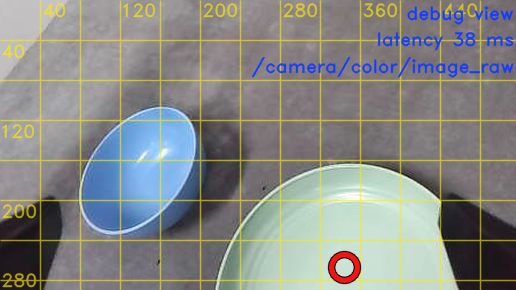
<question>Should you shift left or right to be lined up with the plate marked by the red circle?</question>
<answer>Right.</answer>
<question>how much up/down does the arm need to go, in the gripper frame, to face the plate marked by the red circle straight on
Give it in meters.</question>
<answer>Down 0.205 meters.</answer>
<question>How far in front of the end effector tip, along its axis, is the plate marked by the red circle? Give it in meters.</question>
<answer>About 0.221 meters.</answer>
